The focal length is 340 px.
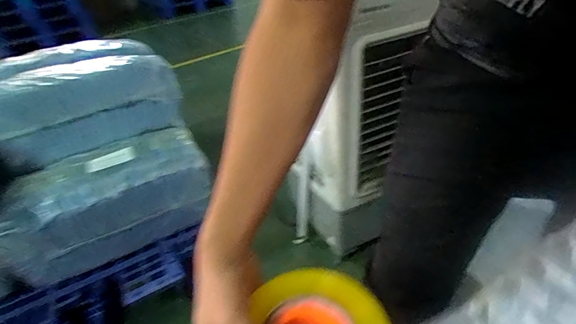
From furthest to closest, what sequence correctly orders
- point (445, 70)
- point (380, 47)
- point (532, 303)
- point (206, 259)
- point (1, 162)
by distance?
1. point (1, 162)
2. point (380, 47)
3. point (445, 70)
4. point (206, 259)
5. point (532, 303)

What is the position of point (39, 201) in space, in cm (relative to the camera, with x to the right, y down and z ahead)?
(-65.4, 10.4, 85.5)

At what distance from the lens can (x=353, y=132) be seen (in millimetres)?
833

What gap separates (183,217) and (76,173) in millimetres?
332

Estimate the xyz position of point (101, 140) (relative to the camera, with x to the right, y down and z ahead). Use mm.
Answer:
(-596, -68, 1049)

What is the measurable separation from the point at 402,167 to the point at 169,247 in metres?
0.778

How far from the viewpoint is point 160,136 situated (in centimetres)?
110.2

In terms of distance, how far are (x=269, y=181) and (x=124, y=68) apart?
92.0cm

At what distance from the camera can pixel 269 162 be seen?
0.326 m

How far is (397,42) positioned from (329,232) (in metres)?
0.571

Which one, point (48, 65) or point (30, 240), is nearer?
point (30, 240)

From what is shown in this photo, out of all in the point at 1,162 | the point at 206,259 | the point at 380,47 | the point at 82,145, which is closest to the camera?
the point at 206,259

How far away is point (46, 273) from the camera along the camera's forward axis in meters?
0.881

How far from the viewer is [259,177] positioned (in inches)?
12.83

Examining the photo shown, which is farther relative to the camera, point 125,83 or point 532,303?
point 125,83

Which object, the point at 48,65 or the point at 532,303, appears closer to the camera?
the point at 532,303

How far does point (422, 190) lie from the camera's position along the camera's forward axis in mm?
479

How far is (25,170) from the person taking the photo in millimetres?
921

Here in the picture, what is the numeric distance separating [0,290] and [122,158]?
0.457 metres

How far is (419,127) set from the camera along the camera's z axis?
1.587ft

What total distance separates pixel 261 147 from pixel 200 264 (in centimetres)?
12.5

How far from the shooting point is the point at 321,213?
3.497ft

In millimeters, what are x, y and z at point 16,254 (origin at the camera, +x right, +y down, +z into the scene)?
(-686, 234, 817)
